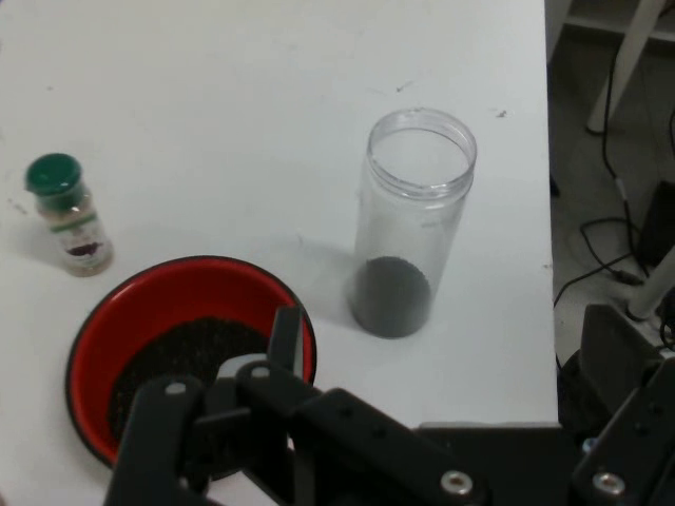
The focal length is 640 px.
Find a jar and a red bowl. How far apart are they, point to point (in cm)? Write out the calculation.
Jar: at (64, 205), depth: about 43.6 cm
Red bowl: at (188, 289), depth: about 45.1 cm
Difference in the image plane: about 9.9 cm
Depth difference = 45.1 - 43.6 = 1.5 cm
Distance = sqrt(difference in the image plane^2 + depth difference^2) = sqrt(9.9^2 + 1.5^2) = 10.0 cm
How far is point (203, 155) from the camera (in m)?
0.576
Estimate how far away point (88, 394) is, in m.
0.398
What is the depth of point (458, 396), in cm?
45.1
